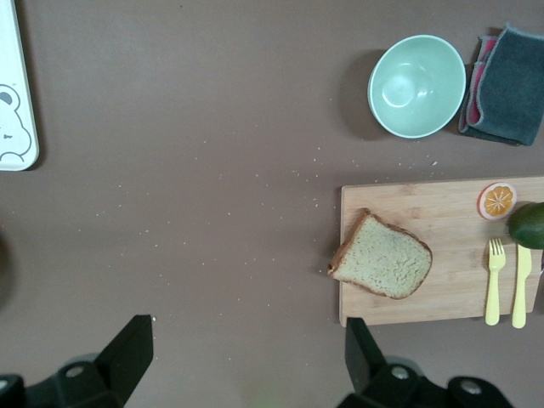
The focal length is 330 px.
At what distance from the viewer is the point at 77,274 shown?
0.512 m

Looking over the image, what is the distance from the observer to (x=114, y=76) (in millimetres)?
432

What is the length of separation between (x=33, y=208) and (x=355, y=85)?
49.6 centimetres

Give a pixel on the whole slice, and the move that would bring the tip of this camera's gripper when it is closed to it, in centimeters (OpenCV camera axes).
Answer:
[379, 257], offset (16.8, 1.9, 32.7)

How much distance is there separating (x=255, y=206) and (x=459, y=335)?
0.431 meters

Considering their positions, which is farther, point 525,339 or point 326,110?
point 525,339

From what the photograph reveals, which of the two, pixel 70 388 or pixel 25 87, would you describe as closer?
pixel 70 388

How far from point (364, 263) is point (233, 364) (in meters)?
0.293

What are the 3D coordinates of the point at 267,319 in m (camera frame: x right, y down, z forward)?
(-0.011, 0.191, 0.550)

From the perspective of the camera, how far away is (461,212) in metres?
0.494

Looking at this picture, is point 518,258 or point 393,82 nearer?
point 393,82

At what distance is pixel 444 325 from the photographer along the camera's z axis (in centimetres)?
56.9

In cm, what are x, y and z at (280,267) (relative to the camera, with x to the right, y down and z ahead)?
(1.1, 9.8, 52.4)

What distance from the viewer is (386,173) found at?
488 mm

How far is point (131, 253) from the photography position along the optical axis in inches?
19.92

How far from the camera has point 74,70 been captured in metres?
0.428

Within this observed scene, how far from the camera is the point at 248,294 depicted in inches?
21.08

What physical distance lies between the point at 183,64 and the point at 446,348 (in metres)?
0.635
